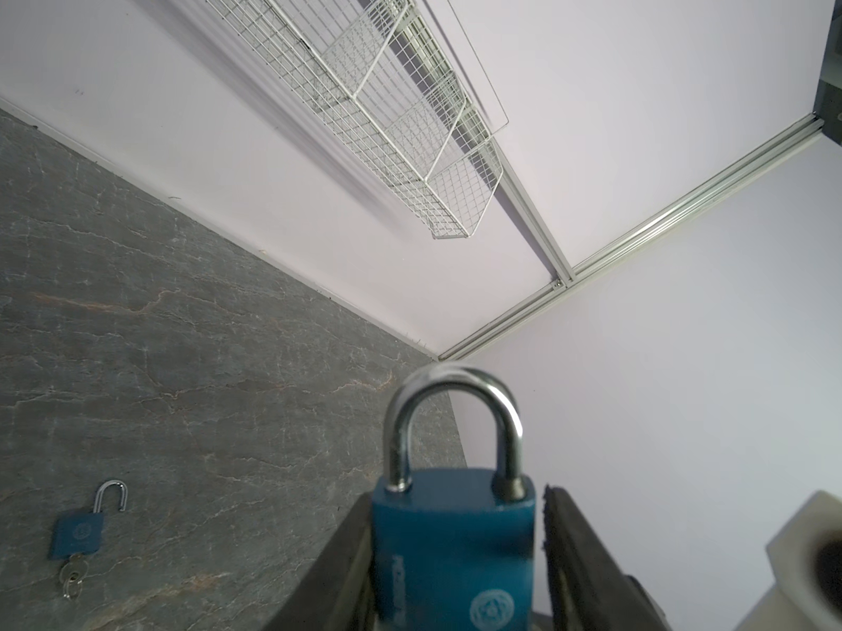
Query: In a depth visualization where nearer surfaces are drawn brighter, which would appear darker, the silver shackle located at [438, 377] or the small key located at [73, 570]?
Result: the small key
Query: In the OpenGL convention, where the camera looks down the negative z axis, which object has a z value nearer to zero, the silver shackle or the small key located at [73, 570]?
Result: the silver shackle
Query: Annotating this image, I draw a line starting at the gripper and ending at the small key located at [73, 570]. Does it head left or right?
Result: left
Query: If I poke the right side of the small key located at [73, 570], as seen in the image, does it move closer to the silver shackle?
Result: no
